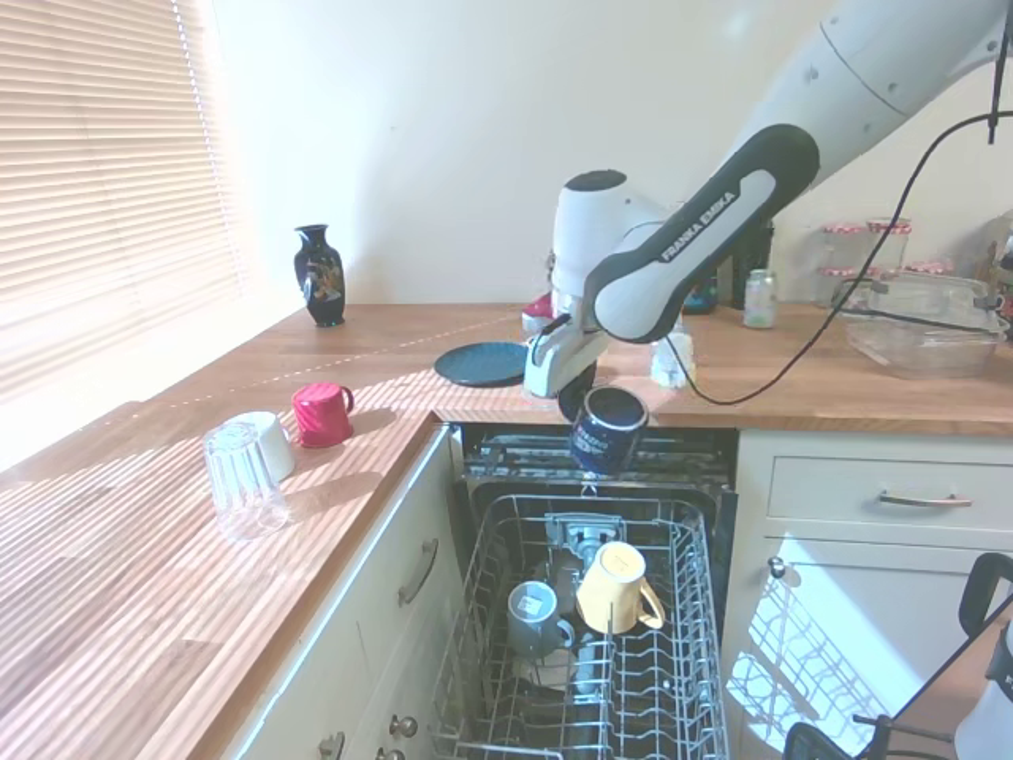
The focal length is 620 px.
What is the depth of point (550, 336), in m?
0.754
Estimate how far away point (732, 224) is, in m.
0.547
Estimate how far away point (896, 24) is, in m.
0.452
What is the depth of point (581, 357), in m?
0.811
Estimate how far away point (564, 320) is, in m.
0.764
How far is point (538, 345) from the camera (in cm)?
74.2
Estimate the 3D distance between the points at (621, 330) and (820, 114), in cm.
24.9
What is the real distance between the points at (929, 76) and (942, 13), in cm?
4.3
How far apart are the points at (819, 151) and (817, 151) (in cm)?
0.2
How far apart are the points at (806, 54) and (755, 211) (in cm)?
12.7
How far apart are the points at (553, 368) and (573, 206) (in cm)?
19.3
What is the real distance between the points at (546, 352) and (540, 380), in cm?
3.9
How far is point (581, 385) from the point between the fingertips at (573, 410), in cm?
5.0
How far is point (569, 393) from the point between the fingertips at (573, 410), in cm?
5.2
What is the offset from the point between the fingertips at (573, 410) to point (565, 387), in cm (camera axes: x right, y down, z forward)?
-1.6, -3.5, -4.9
